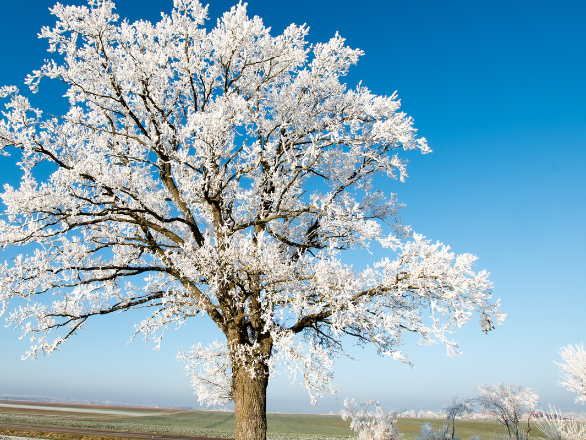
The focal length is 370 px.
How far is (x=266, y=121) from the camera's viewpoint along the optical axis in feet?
34.4

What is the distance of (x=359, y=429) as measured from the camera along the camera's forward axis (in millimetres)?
35189

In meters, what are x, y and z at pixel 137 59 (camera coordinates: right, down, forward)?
(-4.01, -4.14, 9.09)

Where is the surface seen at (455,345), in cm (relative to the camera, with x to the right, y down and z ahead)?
(307, 240, 779)

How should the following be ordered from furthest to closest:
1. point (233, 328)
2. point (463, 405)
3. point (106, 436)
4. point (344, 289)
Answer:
point (463, 405), point (106, 436), point (233, 328), point (344, 289)

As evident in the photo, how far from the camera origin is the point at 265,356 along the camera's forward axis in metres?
9.37

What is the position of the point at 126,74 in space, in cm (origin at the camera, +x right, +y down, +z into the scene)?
(-419, -367, 884)

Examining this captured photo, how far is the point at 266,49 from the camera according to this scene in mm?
10167

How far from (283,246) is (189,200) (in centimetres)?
299

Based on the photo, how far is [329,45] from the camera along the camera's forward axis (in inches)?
399

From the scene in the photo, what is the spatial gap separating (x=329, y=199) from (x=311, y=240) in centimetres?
198

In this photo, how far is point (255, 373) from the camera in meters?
8.99

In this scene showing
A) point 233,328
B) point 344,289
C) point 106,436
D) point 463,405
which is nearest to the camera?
point 344,289

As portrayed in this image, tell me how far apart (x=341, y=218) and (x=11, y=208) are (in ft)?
25.9

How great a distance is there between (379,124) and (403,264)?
3.40 m

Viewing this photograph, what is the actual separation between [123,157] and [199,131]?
2.50 metres

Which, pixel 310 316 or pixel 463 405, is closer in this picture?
pixel 310 316

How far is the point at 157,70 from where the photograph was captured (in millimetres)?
9101

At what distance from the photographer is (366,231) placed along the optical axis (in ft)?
29.8

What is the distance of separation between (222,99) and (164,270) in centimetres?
487

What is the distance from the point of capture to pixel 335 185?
36.0 feet

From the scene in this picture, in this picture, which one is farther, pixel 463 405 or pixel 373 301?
pixel 463 405

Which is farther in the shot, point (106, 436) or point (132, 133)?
point (106, 436)
